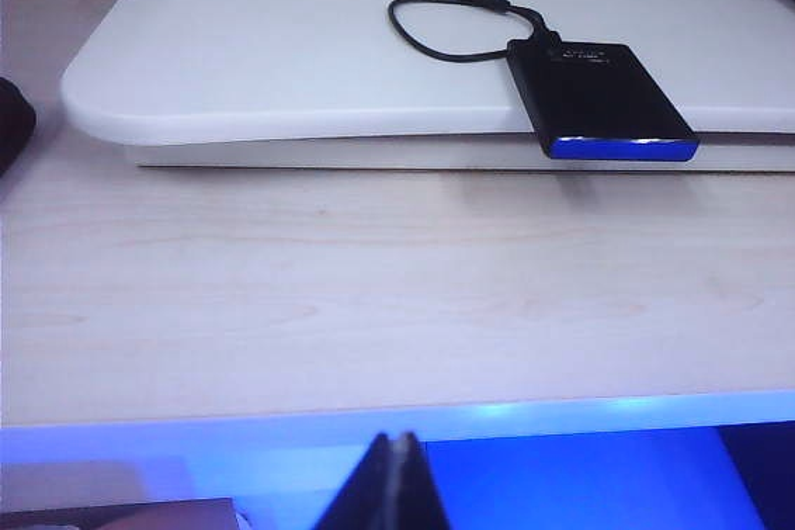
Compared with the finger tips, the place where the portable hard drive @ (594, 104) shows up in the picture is higher.
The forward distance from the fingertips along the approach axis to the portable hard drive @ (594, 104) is 27 cm.
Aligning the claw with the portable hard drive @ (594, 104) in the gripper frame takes 8 cm to the right and 5 cm down.
